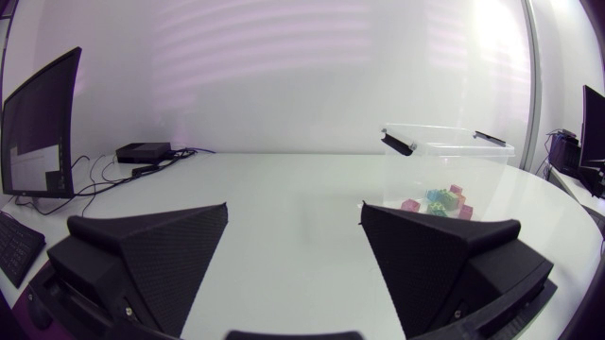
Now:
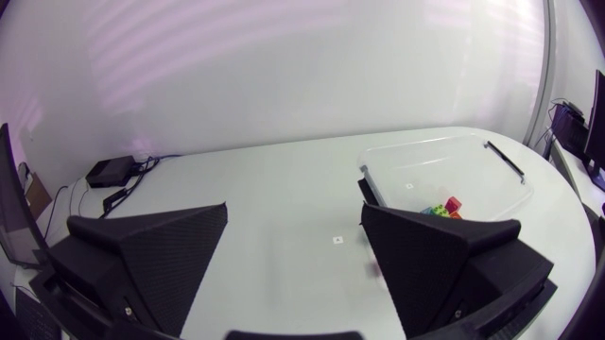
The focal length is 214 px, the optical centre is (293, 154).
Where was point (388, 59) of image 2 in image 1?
[398, 92]
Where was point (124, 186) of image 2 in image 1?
[156, 164]
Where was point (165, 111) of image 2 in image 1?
[211, 110]
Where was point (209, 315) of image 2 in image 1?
[236, 251]
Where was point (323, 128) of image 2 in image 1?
[343, 146]
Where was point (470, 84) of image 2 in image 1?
[466, 118]
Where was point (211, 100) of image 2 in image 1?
[254, 107]
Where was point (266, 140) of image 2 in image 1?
[293, 150]
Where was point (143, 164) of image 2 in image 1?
[178, 152]
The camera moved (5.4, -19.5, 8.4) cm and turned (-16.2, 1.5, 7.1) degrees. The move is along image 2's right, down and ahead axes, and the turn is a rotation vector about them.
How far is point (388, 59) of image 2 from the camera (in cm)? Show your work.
Match in image 1: (398, 92)
Lens distortion: too large to triangulate
Depth ≈ 56.5 cm
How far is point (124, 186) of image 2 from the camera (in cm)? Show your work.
Match in image 1: (156, 164)
Lens distortion: too large to triangulate
Depth ≈ 57.1 cm
